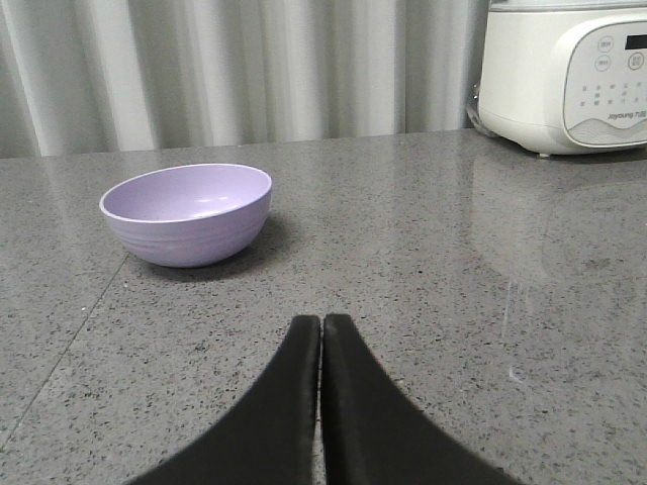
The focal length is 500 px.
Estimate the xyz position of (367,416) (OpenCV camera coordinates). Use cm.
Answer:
(0.7, 2.8, 7.5)

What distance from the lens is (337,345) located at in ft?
0.326

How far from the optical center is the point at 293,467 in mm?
61

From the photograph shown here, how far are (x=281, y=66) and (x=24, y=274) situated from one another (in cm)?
45.9

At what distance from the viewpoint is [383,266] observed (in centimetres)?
38.5

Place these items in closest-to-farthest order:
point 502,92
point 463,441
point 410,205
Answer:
point 463,441 < point 410,205 < point 502,92

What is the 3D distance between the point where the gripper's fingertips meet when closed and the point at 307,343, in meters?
0.022

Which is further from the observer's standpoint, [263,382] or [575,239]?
[575,239]

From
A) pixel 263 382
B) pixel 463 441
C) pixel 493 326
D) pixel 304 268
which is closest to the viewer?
pixel 263 382

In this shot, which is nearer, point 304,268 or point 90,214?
point 304,268

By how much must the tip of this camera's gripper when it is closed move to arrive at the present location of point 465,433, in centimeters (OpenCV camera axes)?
(6.6, 6.7, 11.6)

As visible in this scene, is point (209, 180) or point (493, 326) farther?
point (209, 180)

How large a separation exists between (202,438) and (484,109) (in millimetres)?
672

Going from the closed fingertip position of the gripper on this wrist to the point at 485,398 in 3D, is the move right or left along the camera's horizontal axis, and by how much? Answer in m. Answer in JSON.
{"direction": "right", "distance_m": 0.082}

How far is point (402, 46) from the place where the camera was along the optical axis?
722mm

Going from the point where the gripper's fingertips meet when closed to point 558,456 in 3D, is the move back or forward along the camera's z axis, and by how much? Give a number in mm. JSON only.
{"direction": "forward", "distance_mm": 102}

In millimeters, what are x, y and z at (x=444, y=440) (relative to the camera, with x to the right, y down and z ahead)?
(17, 29, 69)

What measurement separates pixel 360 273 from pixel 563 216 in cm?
20.7

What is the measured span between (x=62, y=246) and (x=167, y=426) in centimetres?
26.7

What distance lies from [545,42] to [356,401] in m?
0.563

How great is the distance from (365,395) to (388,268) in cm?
30.5

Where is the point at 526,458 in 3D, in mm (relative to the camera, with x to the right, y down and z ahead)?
(89, 102, 223)

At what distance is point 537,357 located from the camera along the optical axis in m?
0.282

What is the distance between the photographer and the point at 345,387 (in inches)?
3.32

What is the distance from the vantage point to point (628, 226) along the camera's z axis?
1.400ft

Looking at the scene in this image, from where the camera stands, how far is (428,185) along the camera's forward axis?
0.546m

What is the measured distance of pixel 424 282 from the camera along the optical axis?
1.183 ft
